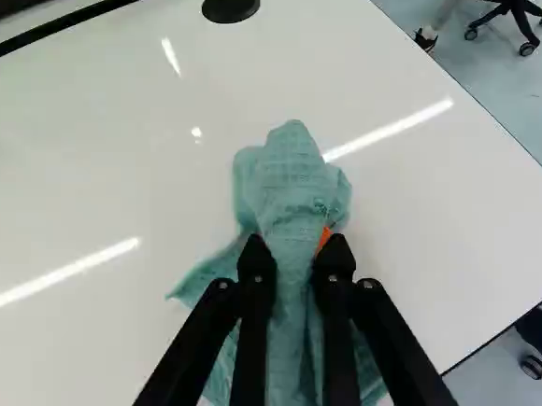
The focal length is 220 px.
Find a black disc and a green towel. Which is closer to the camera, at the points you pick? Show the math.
Black disc: pixel (230, 5), depth: about 33.9 cm
Green towel: pixel (290, 195), depth: about 14.2 cm
Comparison: 14.2 < 33.9
Closer: green towel
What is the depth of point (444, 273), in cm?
19.3
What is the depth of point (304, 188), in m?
0.144
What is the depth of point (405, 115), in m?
0.257
